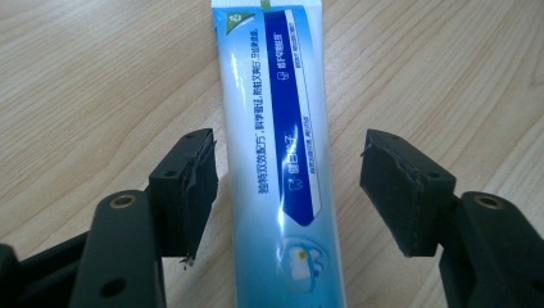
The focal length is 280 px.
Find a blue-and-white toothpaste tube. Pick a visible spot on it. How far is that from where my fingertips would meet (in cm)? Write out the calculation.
Where the fingertips would meet: at (296, 159), depth: about 11.2 cm
Blue-and-white toothpaste tube: at (268, 32), depth: about 12.1 cm
Ahead = object depth - fingertip depth = 12.1 - 11.2 = 0.9 cm
Right of the fingertips: about -1.1 cm
Down from the fingertips: about -5.5 cm
Distance = sqrt(ahead^2 + right^2 + down^2) = sqrt(0.9^2 + (-1.1)^2 + (-5.5)^2) = 5.7 cm
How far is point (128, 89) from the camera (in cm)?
14.0
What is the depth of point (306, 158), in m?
0.10
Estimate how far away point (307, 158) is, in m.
0.10
